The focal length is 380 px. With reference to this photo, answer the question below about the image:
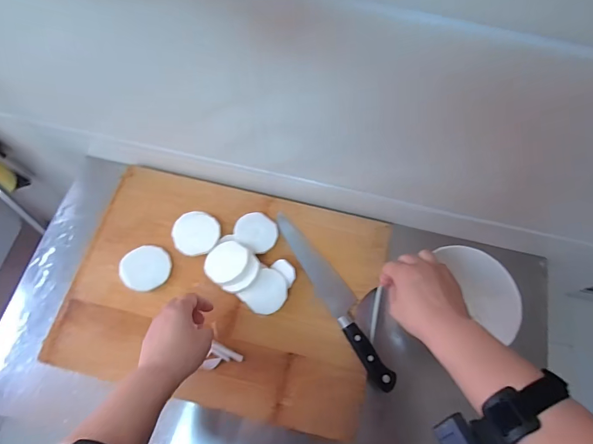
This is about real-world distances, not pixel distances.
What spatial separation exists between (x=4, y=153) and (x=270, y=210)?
1.717 ft

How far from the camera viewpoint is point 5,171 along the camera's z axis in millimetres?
742

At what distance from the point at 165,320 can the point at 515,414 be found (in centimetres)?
34.7

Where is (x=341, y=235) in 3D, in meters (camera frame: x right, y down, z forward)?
(0.073, 0.022, 0.596)

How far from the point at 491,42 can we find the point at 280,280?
1.721ft

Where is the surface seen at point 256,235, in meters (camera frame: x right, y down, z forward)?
(-0.061, 0.020, 0.580)

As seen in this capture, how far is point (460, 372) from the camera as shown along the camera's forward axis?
0.337 metres

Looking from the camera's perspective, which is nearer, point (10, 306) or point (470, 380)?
point (470, 380)

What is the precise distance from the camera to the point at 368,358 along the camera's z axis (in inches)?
20.12

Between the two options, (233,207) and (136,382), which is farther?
(233,207)

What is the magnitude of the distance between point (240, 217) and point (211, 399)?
26.2 centimetres

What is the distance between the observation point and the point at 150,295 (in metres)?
0.558

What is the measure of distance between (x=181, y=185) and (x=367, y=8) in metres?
0.482

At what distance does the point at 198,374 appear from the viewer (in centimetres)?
51.4

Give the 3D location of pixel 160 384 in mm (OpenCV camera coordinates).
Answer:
(-130, 157, 365)

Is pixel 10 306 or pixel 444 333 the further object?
pixel 10 306

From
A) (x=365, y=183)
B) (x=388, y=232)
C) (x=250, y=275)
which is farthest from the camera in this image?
(x=365, y=183)

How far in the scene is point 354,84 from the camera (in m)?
0.747

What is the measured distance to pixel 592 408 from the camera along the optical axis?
125.0 cm

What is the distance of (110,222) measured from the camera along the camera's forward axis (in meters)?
0.590

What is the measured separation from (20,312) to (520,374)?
26.02 inches

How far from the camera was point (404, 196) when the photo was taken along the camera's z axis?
30.96 inches

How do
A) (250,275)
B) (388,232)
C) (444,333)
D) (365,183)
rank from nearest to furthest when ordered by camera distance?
(444,333) < (250,275) < (388,232) < (365,183)
